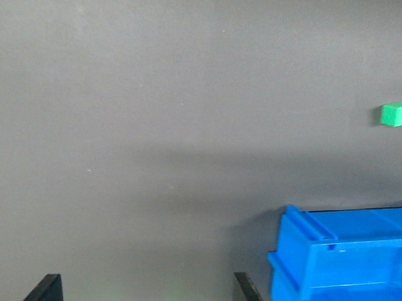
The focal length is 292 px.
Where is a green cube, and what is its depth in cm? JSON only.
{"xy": [393, 114], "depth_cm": 53.2}
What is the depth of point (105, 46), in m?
0.479
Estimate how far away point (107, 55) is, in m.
0.484
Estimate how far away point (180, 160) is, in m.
0.559
